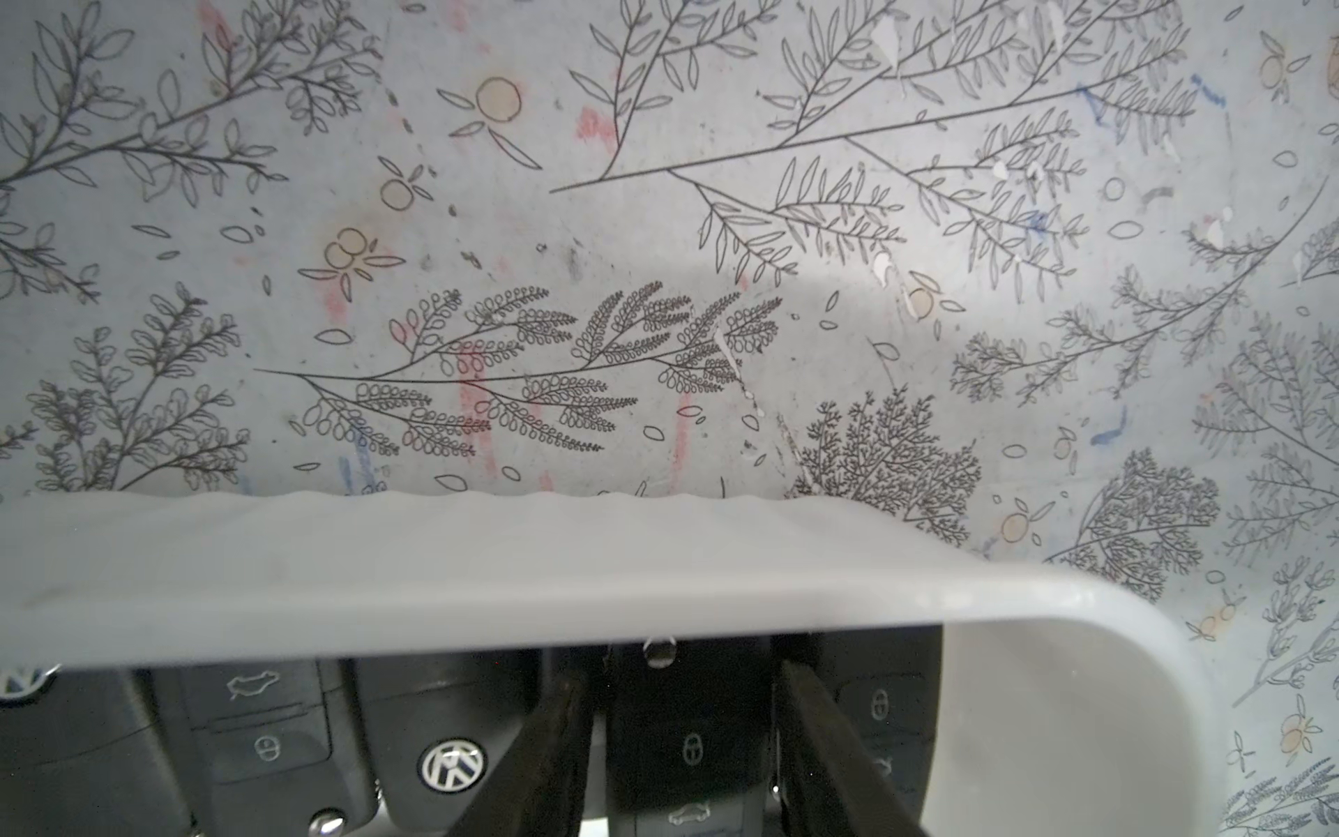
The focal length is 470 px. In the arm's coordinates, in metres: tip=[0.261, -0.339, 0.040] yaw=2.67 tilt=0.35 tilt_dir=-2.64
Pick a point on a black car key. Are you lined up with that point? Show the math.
Black car key: at (689, 747)
Spot straight below the gripper: (677, 687)
Offset right in the image ≈ 0.001 m
Offset up in the image ≈ -0.006 m
Image right, in the arm's axes = (cos(yaw), sin(yaw)) = (cos(2.67), sin(2.67)) = (-0.891, 0.454)
Image up, in the arm's axes = (-sin(yaw), cos(yaw)) = (-0.454, -0.891)
Move = offset right * image right + offset up * image up = 0.001 * (-0.891, 0.454) + (-0.006) * (-0.454, -0.891) = (0.002, 0.006) m
Goal = tip + move = (0.261, -0.339) + (0.002, 0.006) = (0.263, -0.333) m
Length of the move = sqrt(0.002^2 + 0.006^2) = 0.006 m
Lined up (within 0.02 m)? 0.006 < 0.02, so yes
